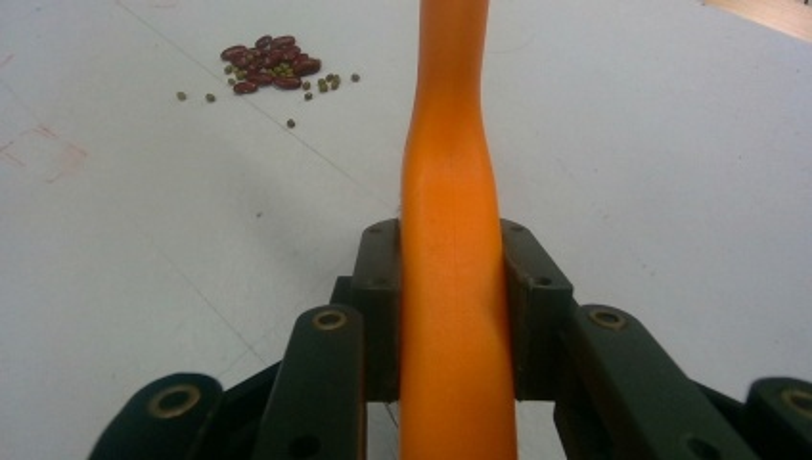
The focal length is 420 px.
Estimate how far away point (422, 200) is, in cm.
9.5
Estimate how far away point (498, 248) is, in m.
0.090
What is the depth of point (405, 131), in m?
0.241
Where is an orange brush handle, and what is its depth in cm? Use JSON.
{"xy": [458, 418], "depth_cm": 7.3}
